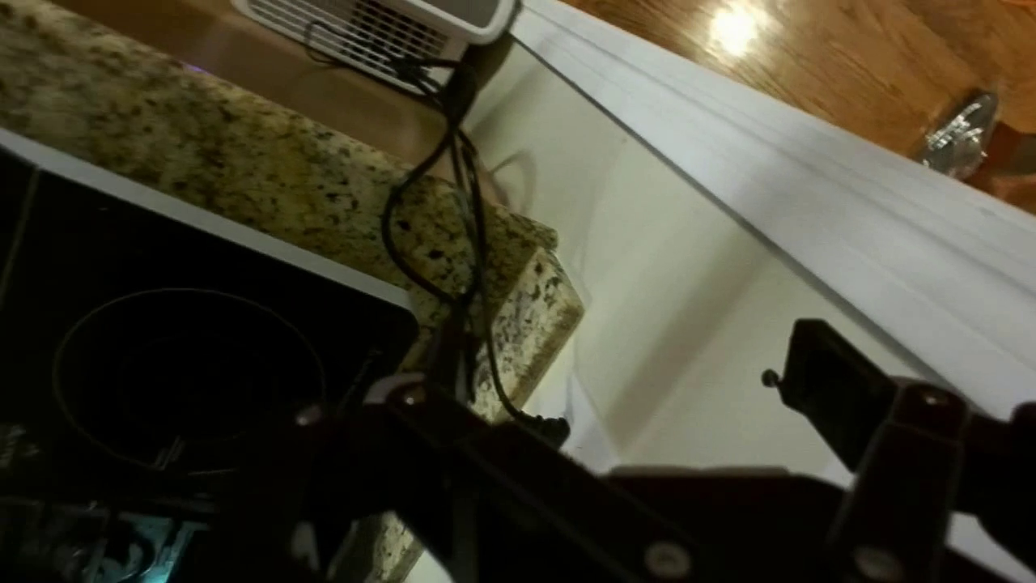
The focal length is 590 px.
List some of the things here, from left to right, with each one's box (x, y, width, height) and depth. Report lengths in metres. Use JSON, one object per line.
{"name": "black induction cooktop", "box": [0, 130, 417, 392], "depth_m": 0.467}
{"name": "black power cable", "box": [304, 21, 267, 426], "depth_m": 0.557}

